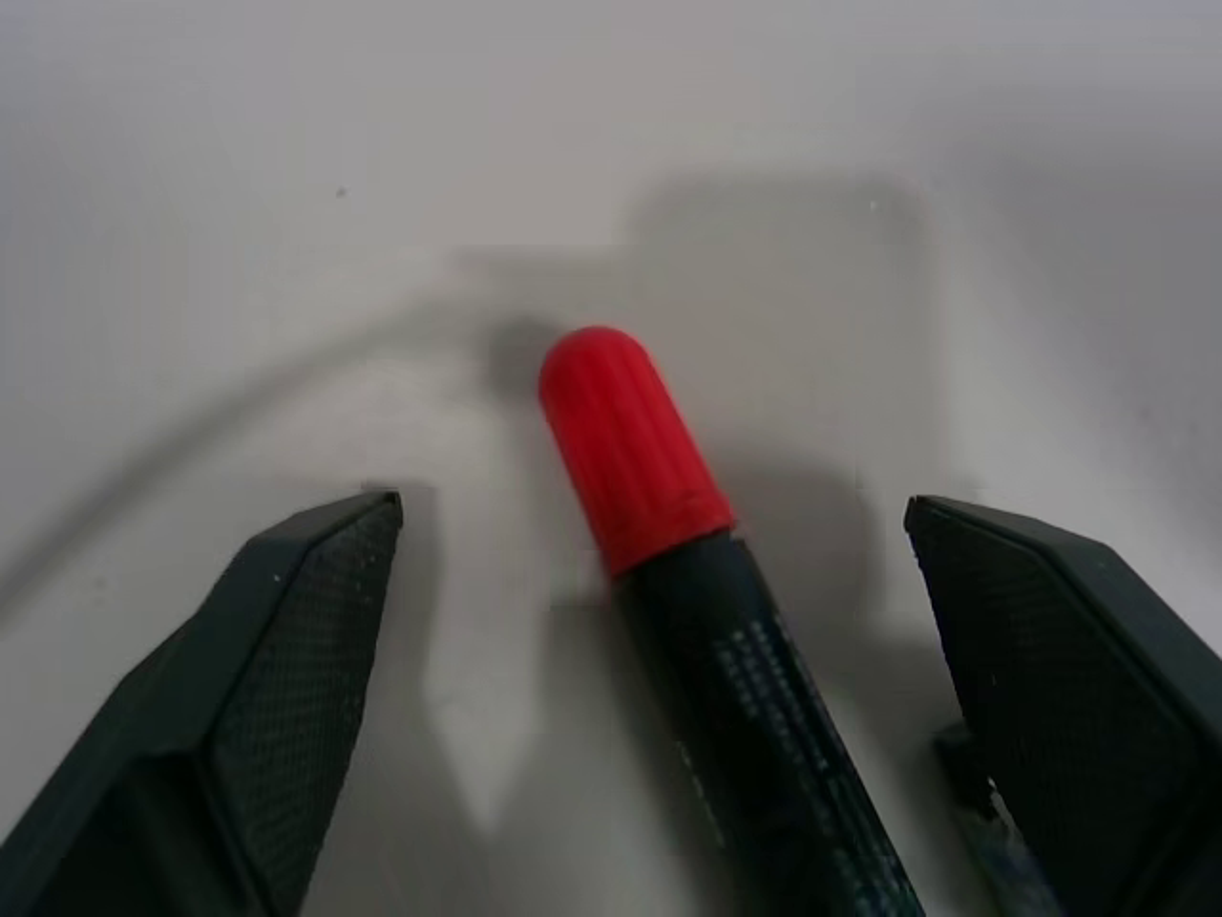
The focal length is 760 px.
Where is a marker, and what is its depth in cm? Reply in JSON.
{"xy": [804, 839], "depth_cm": 8.1}
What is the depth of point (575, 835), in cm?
9.0
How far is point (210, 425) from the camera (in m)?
0.102
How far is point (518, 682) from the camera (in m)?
0.096
